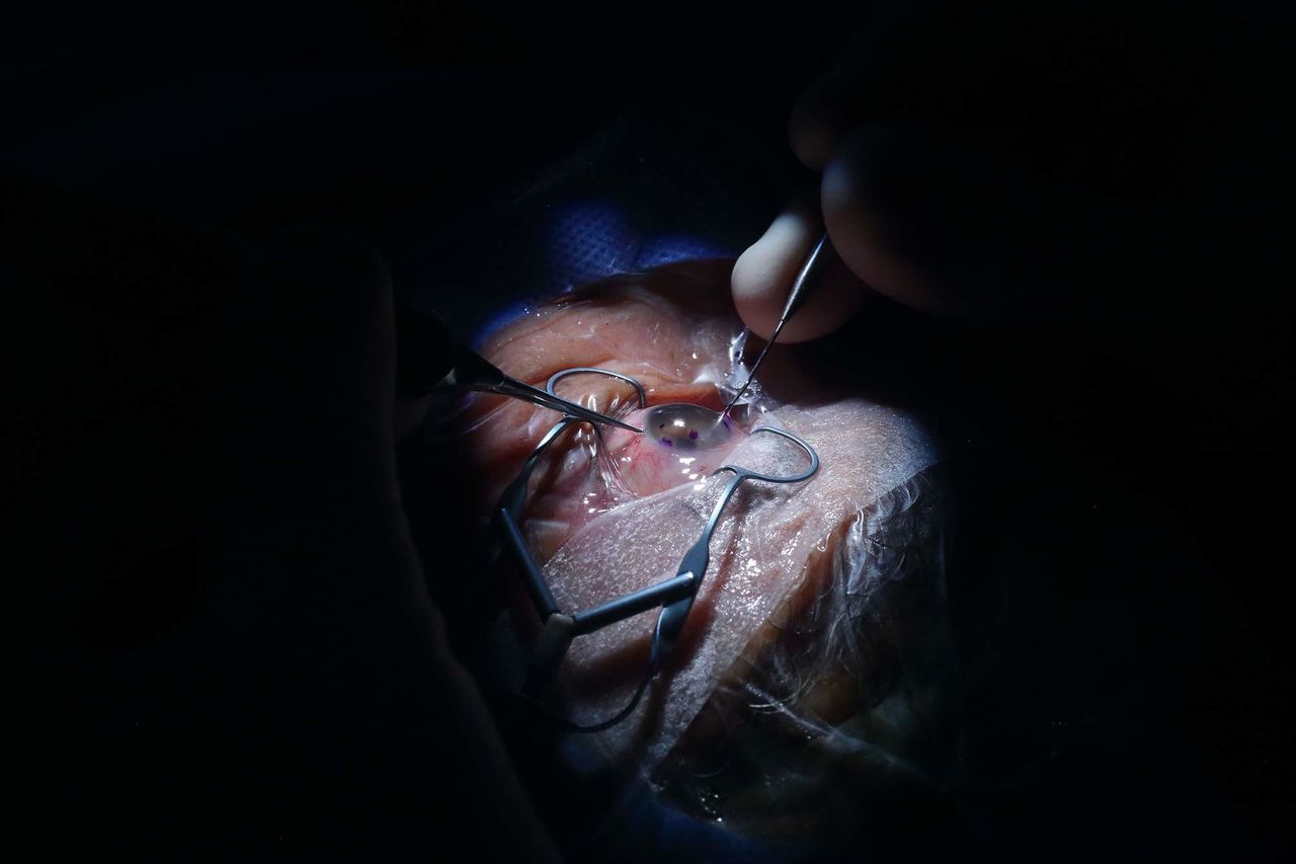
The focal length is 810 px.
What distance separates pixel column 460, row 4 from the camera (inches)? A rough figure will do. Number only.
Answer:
6
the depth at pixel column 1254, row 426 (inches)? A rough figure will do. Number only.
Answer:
4
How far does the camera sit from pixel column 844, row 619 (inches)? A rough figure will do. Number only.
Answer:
3
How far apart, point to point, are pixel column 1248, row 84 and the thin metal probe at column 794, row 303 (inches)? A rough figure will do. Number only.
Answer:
2
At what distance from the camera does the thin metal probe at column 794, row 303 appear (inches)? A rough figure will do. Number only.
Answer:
4
